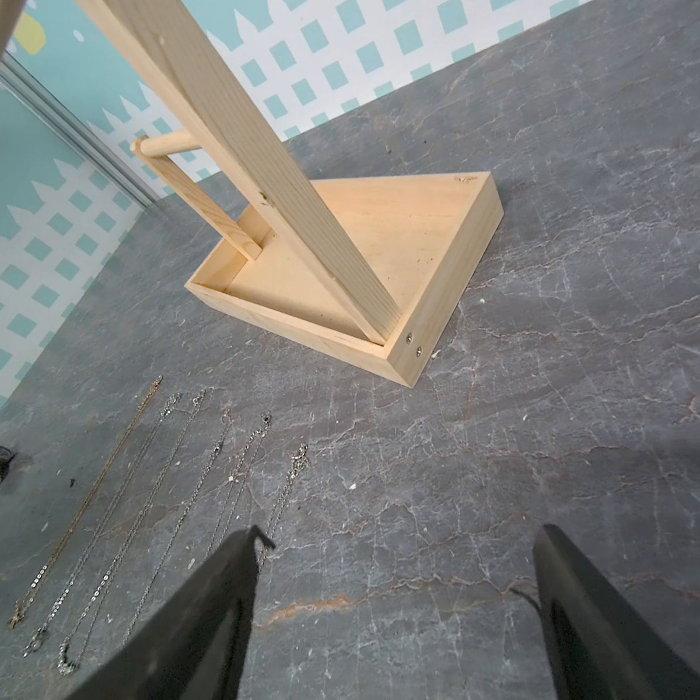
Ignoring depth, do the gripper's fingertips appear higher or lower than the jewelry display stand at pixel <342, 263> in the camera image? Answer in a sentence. The gripper's fingertips are lower in the camera image.
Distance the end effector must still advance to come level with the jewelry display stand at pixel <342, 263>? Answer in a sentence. The axial distance from the jaws to the jewelry display stand at pixel <342, 263> is 5.2 inches.
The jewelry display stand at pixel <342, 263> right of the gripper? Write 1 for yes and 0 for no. 0
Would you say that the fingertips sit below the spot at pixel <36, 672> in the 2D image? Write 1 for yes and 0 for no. 0.
